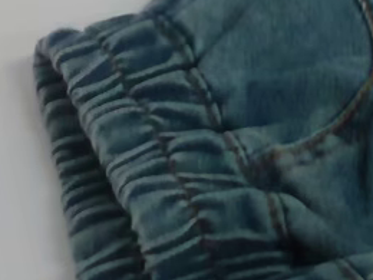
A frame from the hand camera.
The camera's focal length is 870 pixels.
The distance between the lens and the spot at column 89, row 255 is 0.266 m.
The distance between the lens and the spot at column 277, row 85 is 0.304 m.
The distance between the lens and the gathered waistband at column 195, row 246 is 0.257 m.
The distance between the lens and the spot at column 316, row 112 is 0.298 m.
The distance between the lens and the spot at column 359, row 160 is 0.288 m.
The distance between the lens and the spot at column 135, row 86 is 0.295 m.
